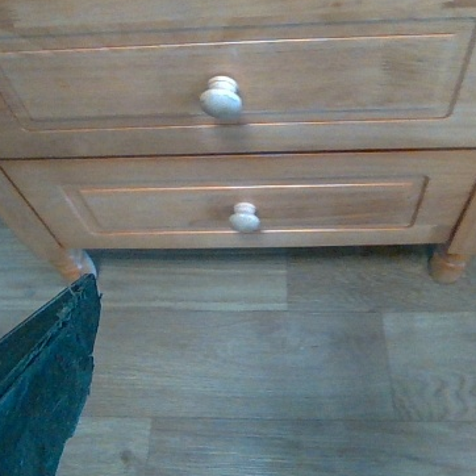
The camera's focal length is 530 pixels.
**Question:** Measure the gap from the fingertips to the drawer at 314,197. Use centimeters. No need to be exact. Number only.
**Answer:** 33

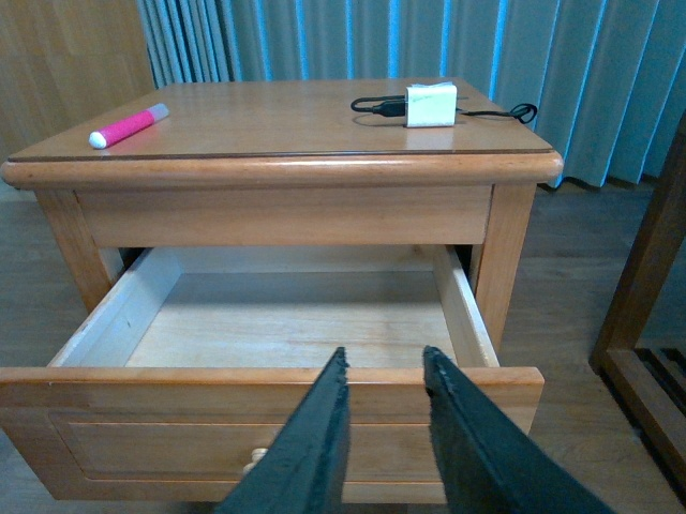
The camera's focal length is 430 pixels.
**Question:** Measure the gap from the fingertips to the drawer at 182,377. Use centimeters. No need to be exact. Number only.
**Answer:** 21

